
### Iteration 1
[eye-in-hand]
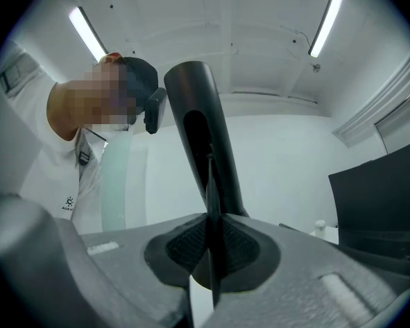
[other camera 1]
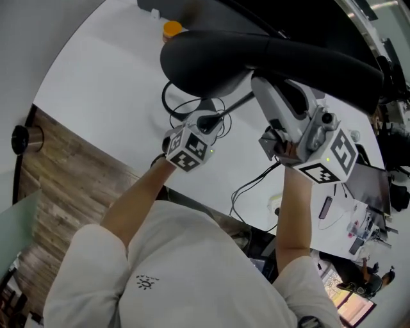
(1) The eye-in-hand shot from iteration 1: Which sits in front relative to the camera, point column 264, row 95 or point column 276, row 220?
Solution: point column 276, row 220
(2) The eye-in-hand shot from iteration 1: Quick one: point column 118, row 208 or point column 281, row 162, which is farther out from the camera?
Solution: point column 281, row 162

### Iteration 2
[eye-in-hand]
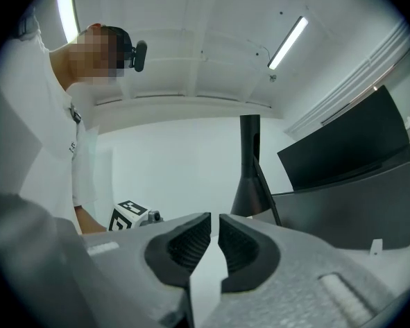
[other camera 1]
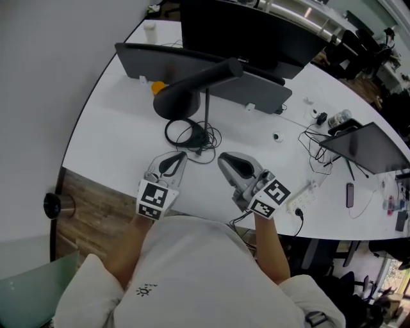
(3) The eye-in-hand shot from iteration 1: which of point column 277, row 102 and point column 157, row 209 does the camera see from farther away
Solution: point column 277, row 102
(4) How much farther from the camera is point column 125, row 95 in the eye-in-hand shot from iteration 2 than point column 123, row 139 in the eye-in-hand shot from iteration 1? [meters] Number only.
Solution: 0.43
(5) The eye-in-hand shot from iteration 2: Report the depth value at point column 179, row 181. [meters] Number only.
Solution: 1.47
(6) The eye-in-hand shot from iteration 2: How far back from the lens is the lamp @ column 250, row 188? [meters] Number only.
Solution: 0.23
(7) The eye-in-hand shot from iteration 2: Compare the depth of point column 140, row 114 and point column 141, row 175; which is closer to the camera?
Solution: point column 141, row 175
